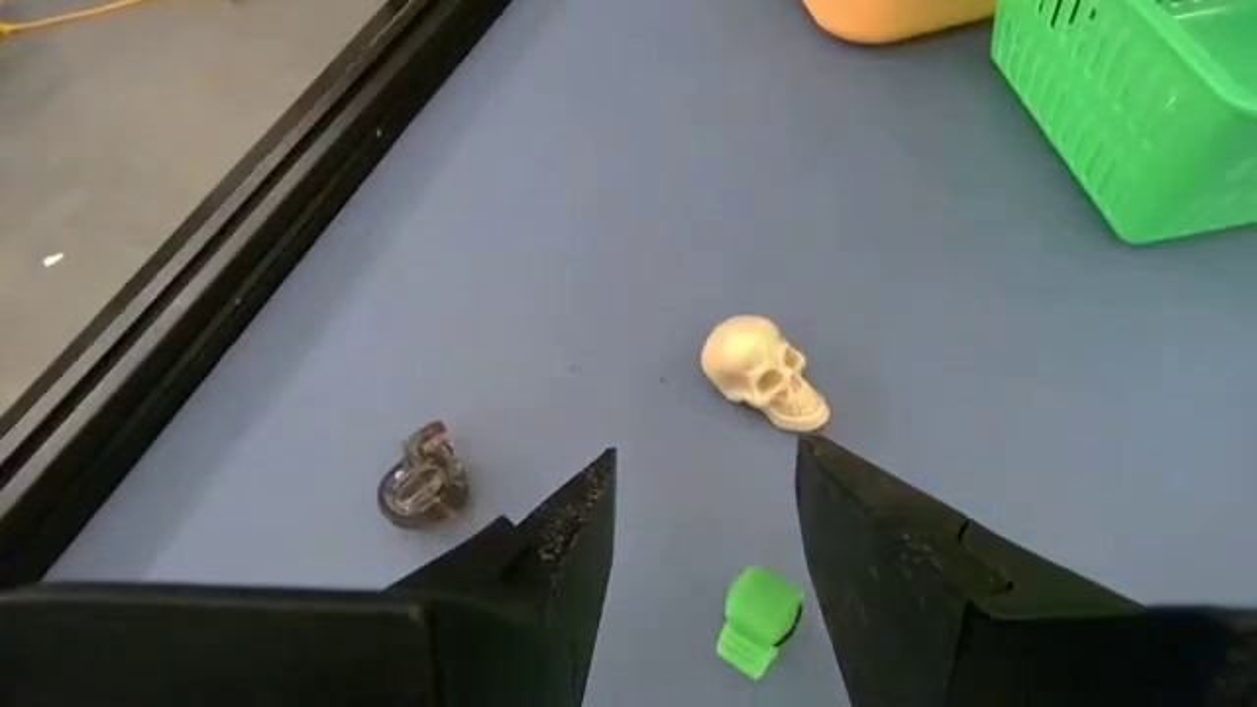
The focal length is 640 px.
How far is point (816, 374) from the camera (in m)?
0.17
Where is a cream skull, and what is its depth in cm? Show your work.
Position in the image: (753, 362)
Edge pixels: (717, 327), (817, 427)
Size in the image = sqrt((817 - 717)^2 + (427 - 327)^2) = 141 px
Actual size ≈ 3.4 cm
Distance = focal length * actual size / size in the image = 640 * 3.4 / 141 = 15.4 cm
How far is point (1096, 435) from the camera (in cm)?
14.8
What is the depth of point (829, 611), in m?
0.09
